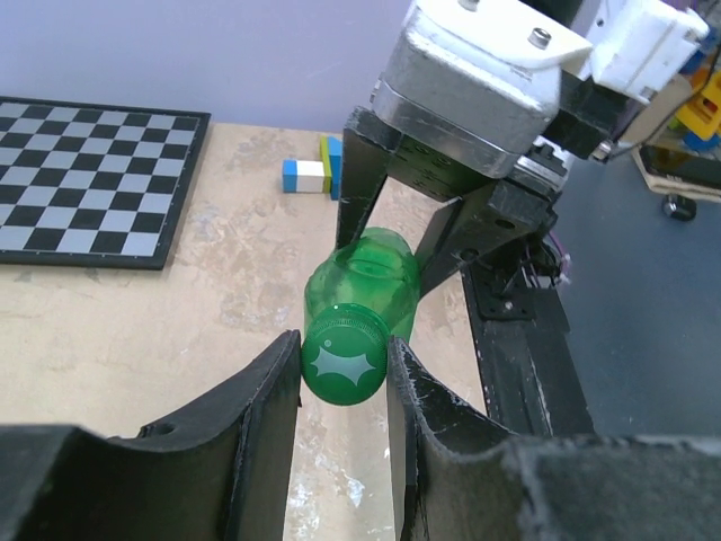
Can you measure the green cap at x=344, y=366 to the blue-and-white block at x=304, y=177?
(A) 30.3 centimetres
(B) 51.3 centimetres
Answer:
(B)
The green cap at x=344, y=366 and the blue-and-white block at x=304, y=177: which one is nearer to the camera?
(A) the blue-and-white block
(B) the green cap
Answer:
(B)
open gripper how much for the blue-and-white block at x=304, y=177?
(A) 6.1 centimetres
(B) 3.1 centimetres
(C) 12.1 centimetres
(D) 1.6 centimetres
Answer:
(A)
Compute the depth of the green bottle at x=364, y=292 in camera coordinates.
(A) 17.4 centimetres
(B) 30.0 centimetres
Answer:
(A)
